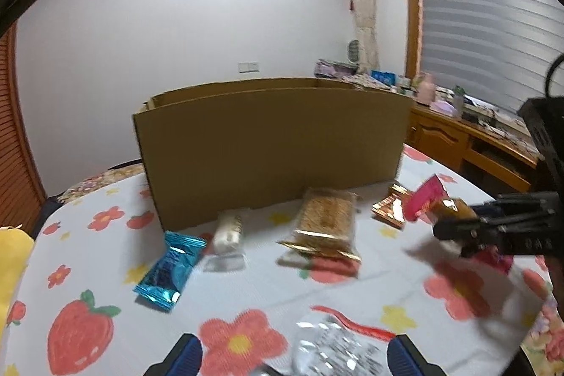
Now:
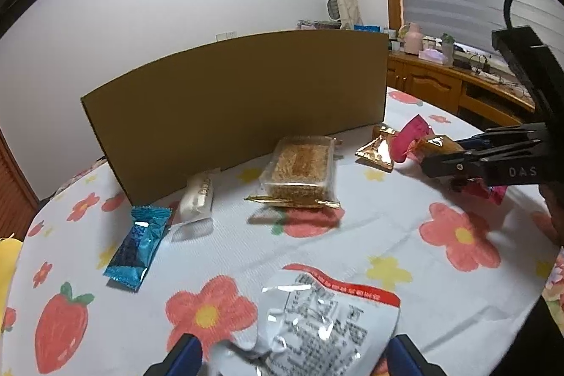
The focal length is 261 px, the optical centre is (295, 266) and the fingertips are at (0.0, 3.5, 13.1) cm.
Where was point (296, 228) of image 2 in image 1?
[320, 274]
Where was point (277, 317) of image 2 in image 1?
[308, 349]
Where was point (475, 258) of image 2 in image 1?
[469, 310]
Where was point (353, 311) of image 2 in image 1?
[370, 348]
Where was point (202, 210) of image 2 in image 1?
[236, 247]
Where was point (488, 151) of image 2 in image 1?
[503, 220]
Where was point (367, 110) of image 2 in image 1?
[385, 168]
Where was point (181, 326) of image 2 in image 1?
[215, 350]
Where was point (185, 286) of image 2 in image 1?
[218, 315]
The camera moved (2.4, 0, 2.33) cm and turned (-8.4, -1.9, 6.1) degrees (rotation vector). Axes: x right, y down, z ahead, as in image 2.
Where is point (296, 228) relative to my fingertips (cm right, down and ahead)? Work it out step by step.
In image 1: (320, 274)
Lens distortion: small
With the camera's turn undone = (320, 274) rotated by (8.4, 1.9, -6.1) degrees = (328, 232)
Parallax in x = 328 - 296 = 32 px
Pixels from centre = 328 - 295 = 33 px
Depth = (focal length * move right - pixels from centre * move ahead) / parallax = (261 * 2.4 - 33 * 2.33) / 32 = (626.4 - 76.89) / 32 = 549.51 / 32 = 17.2 cm
Right of the camera = (x - centre x) * depth / focal length = (296 - 295) * 17.2 / 261 = 0.1 cm
Down from the camera = (y - centre y) * depth / focal length = (228 - 266) * 17.2 / 261 = -2.5 cm
Offset = (right, down, depth) - fingertips = (0.1, -2.5, 17.2) - (0.0, 3.5, 13.1) = (0.1, -6.0, 4.1) cm
Would closing now pinch that exact spot? no
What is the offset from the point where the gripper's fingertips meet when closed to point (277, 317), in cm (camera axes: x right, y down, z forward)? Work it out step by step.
In image 1: (308, 349)
Lens distortion: small
With the camera's turn undone = (308, 349) rotated by (8.4, 1.9, -6.1) degrees = (323, 306)
Parallax in x = 323 - 277 = 46 px
Pixels from centre = 323 - 295 = 28 px
Depth = (focal length * move right - pixels from centre * move ahead) / parallax = (261 * 2.4 - 28 * 2.33) / 46 = (626.4 - 65.24) / 46 = 561.16 / 46 = 12.2 cm
Right of the camera = (x - centre x) * depth / focal length = (277 - 295) * 12.2 / 261 = -0.8 cm
Down from the camera = (y - centre y) * depth / focal length = (317 - 266) * 12.2 / 261 = 2.4 cm
Offset = (right, down, depth) - fingertips = (-0.8, 2.4, 12.2) - (0.0, 3.5, 13.1) = (-0.8, -1.1, -0.9) cm
Would closing now pinch that exact spot? maybe
